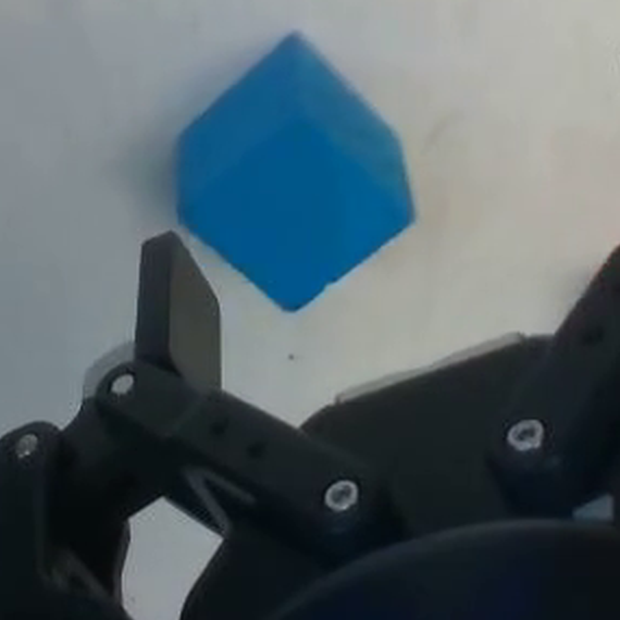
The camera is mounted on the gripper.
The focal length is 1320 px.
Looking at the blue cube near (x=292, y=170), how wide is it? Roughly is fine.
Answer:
6 cm.
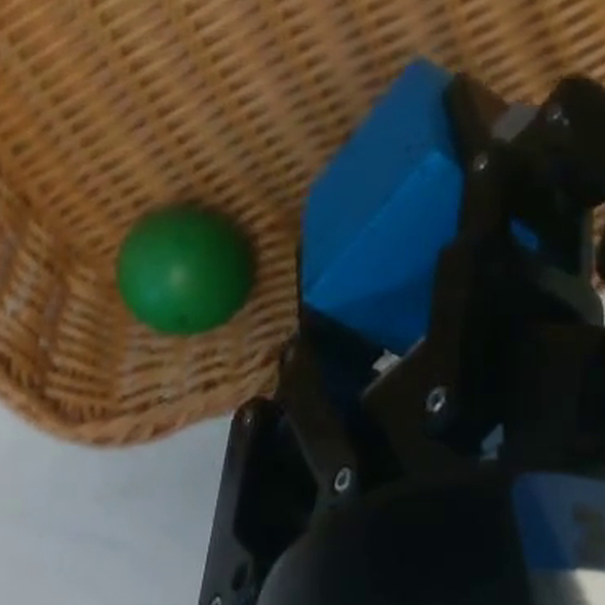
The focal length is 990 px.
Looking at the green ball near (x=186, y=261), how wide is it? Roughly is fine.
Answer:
4 cm.
